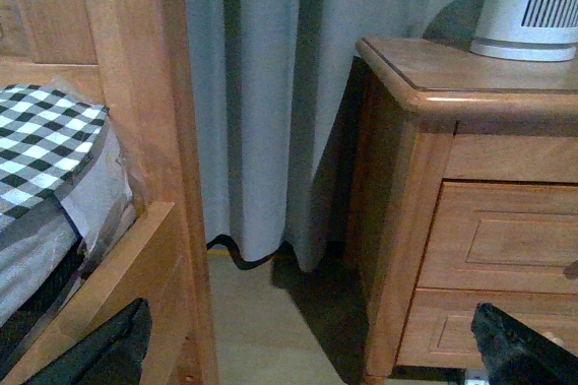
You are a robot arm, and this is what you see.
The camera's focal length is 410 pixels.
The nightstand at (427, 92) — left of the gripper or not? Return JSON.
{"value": false}
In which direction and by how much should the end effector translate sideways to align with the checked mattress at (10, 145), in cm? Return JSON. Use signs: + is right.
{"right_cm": -17.9}
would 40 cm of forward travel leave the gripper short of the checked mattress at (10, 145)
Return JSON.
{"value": false}
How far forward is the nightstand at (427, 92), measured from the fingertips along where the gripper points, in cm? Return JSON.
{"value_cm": 29.3}
